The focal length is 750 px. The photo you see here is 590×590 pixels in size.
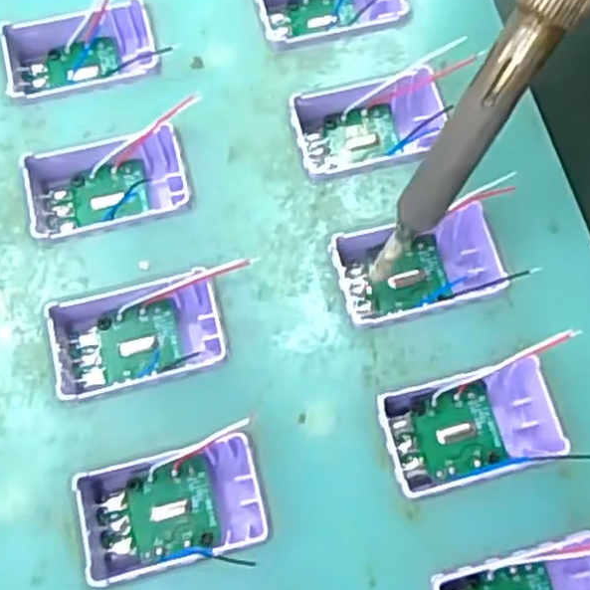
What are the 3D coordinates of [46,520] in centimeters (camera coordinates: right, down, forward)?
(-4.3, 3.9, 13.1)

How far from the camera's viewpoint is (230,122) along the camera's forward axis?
155 mm

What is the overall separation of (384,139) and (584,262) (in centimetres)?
4.9

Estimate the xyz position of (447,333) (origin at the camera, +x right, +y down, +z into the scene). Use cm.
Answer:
(2.9, 0.7, 14.2)

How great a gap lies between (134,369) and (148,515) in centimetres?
2.7

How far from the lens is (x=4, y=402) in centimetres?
13.7

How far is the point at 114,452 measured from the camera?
135 mm

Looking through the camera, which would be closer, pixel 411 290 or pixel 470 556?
pixel 470 556

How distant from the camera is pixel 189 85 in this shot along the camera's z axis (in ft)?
0.517

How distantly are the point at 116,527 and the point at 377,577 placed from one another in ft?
0.156

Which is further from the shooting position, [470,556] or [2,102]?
[2,102]

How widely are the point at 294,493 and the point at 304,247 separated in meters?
0.046

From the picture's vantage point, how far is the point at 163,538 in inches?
5.40

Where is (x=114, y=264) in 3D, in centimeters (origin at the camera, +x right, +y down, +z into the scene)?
(-3.5, -0.6, 14.5)

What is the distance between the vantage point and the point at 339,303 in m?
0.144

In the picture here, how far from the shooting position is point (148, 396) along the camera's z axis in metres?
0.138

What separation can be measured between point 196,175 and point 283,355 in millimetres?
41

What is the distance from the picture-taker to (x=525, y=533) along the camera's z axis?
131 mm

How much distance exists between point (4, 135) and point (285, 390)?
7.7 cm

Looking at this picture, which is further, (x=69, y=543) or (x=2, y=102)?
(x=2, y=102)

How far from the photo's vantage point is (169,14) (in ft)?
0.539
